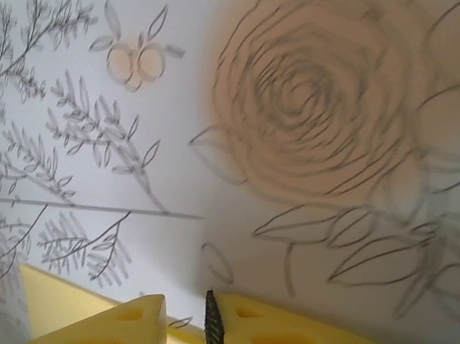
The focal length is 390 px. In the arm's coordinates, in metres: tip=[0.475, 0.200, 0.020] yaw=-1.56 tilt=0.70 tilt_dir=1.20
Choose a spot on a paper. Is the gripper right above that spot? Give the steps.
Paper: pixel (179, 109)
Spot straight below the gripper: (202, 300)
Error right in the image: about -0.004 m
Error up in the image: about 0.047 m
Image right, in the arm's axes = (cos(yaw), sin(yaw)) = (cos(-1.56), sin(-1.56)) = (0.011, -1.000)
Image up, in the arm's axes = (-sin(yaw), cos(yaw)) = (1.000, 0.011)
Move = error right * image right + error up * image up = -0.004 * (0.011, -1.000) + 0.047 * (1.000, 0.011) = (0.047, 0.005) m
Target = tip + move = (0.475, 0.200) + (0.047, 0.005) = (0.522, 0.205) m
Length of the move = sqrt(0.047^2 + 0.005^2) = 0.047 m
Lined up (within 0.02 m)? 0.047 >= 0.02, so no
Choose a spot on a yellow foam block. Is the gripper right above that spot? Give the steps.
Yellow foam block: pixel (57, 304)
Spot straight below the gripper: (202, 300)
Error right in the image: about -0.064 m
Error up in the image: about -0.024 m
Image right, in the arm's axes = (cos(yaw), sin(yaw)) = (cos(-1.56), sin(-1.56)) = (0.011, -1.000)
Image up, in the arm's axes = (-sin(yaw), cos(yaw)) = (1.000, 0.011)
Move = error right * image right + error up * image up = -0.064 * (0.011, -1.000) + (-0.024) * (1.000, 0.011) = (-0.025, 0.064) m
Target = tip + move = (0.475, 0.200) + (-0.025, 0.064) = (0.450, 0.264) m
Length of the move = sqrt((-0.025)^2 + 0.064^2) = 0.069 m
Lined up (within 0.02 m)? 0.069 >= 0.02, so no
